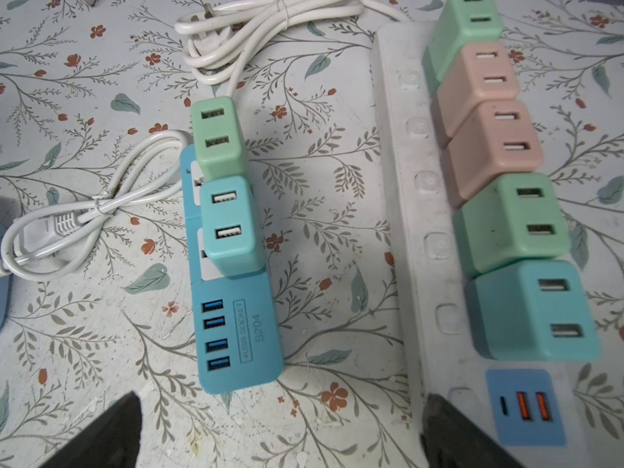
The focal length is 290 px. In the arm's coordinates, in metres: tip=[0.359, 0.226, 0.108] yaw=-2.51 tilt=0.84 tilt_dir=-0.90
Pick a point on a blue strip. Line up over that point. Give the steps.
Blue strip: at (241, 335)
Spot straight below the gripper: (285, 387)
Error right in the image ≈ -0.025 m
Error up in the image ≈ 0.028 m
Image right, in the arm's axes = (cos(yaw), sin(yaw)) = (cos(-2.51), sin(-2.51)) = (-0.807, -0.590)
Image up, in the arm's axes = (-sin(yaw), cos(yaw)) = (0.590, -0.807)
Move = error right × image right + error up × image up = -0.025 × (-0.807, -0.590) + 0.028 × (0.590, -0.807) = (0.037, -0.008) m
Target = tip + move = (0.359, 0.226) + (0.037, -0.008) = (0.396, 0.218) m
Length of the move = √(0.037² + (-0.008)²) = 0.038 m
Lined up before the move (within 0.02 m)? 0.038 ≥ 0.02, so no
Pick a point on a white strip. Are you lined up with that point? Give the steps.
White strip: at (418, 220)
Spot straight below the gripper: (285, 387)
Error right in the image ≈ 0.088 m
Error up in the image ≈ 0.094 m
Image right, in the arm's axes = (cos(yaw), sin(yaw)) = (cos(-2.51), sin(-2.51)) = (-0.807, -0.590)
Image up, in the arm's axes = (-sin(yaw), cos(yaw)) = (0.590, -0.807)
Move = error right × image right + error up × image up = 0.088 × (-0.807, -0.590) + 0.094 × (0.590, -0.807) = (-0.016, -0.128) m
Target = tip + move = (0.359, 0.226) + (-0.016, -0.128) = (0.343, 0.098) m
Length of the move = √((-0.016)² + (-0.128)²) = 0.129 m
Lined up (within 0.02 m)? 0.129 ≥ 0.02, so no
